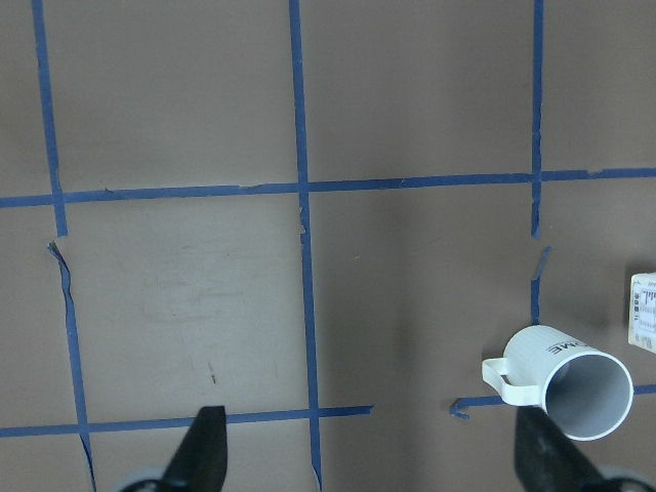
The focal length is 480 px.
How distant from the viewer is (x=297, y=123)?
468mm

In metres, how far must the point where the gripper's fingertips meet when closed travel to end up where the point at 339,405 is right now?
0.362

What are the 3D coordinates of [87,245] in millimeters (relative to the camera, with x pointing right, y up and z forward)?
(-241, 2, 470)

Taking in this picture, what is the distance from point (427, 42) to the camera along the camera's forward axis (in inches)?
18.34

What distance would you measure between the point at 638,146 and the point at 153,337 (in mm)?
537

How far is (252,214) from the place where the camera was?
476 millimetres

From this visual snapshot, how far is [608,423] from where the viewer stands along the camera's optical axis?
1.402ft

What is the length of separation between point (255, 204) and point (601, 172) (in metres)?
0.357

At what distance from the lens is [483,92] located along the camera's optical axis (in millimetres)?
475

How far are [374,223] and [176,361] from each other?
24.7cm

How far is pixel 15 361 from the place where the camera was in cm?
48.0

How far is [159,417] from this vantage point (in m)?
0.496

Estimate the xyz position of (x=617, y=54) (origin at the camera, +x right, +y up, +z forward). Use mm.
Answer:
(290, 195, 478)

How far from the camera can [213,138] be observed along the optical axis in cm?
46.5

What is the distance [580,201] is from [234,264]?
0.364m

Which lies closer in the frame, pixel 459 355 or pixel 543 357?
pixel 543 357

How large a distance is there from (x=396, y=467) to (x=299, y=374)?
5.90 inches

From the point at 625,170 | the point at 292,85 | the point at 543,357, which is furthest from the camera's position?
the point at 625,170

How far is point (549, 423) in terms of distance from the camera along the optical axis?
5.18 inches

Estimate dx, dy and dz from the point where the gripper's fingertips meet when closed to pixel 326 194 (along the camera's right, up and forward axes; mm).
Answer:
(-17, 111, 318)

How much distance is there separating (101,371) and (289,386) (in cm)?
19.2

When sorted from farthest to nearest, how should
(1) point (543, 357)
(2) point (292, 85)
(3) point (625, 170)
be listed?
(3) point (625, 170), (2) point (292, 85), (1) point (543, 357)

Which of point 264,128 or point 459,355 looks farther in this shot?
point 459,355

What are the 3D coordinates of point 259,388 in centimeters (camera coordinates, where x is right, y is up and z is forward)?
(-7.4, -14.8, 49.8)

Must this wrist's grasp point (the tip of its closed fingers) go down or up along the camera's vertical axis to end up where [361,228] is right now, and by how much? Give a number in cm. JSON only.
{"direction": "up", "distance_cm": 7.8}

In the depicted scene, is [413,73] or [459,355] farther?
[459,355]

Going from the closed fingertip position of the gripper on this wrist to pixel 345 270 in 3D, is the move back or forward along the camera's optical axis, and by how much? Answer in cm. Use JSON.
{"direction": "forward", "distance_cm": 32.8}
